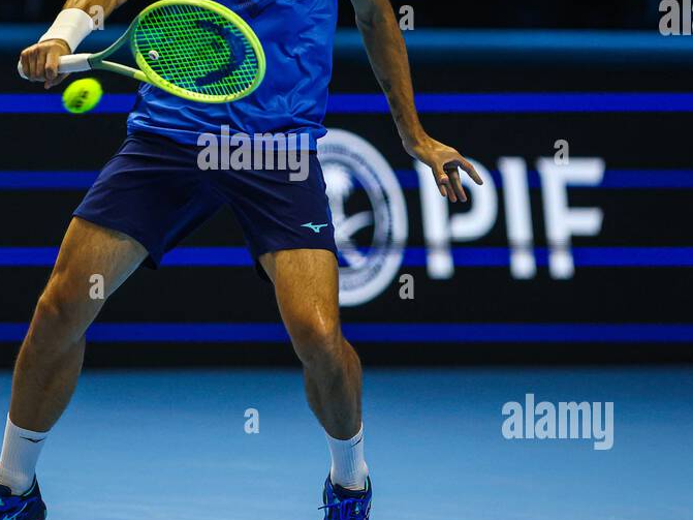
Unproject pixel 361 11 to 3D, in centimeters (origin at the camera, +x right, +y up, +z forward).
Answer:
(4, 63, 526)

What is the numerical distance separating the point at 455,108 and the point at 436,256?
0.64 metres

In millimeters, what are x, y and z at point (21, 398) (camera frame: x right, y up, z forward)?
(-798, -340, 5075)

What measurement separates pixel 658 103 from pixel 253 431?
99.3 inches

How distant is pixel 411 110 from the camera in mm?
5266

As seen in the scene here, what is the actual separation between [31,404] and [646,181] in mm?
4506

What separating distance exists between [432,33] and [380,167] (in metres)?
0.64

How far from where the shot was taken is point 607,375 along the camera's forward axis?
29.3ft

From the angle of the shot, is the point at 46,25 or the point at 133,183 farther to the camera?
the point at 46,25

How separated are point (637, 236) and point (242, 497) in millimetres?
3088

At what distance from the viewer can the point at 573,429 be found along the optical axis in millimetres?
7872

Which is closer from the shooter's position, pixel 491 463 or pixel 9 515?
pixel 9 515

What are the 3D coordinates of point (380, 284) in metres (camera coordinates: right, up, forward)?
(0.14, -0.11, 8.86)

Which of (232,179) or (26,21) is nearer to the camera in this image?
(232,179)

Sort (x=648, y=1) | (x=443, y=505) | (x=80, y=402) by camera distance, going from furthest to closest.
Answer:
(x=648, y=1) > (x=80, y=402) > (x=443, y=505)

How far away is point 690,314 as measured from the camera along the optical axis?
9.06 metres

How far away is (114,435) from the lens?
297 inches

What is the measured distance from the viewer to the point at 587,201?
8950mm

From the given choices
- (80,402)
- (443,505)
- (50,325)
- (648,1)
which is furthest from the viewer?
(648,1)

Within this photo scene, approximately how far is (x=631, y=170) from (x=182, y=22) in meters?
4.43

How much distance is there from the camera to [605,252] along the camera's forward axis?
29.4ft

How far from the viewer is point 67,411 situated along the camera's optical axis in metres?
7.93

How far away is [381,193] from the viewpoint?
8785 mm
